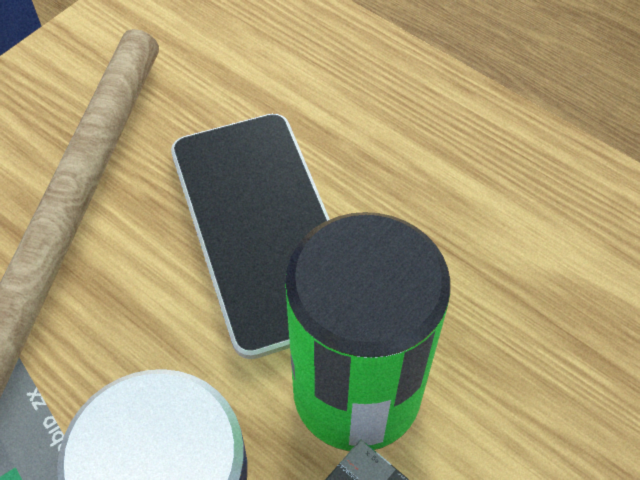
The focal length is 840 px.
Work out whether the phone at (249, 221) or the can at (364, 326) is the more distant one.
the phone

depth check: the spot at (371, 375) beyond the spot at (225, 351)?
no

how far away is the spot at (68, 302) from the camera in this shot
approximately 465 mm

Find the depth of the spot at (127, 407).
approximately 396 mm

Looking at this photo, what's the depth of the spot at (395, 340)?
approximately 319 mm

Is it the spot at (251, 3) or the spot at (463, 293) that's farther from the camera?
the spot at (251, 3)

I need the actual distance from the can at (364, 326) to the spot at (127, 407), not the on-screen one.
approximately 138 mm

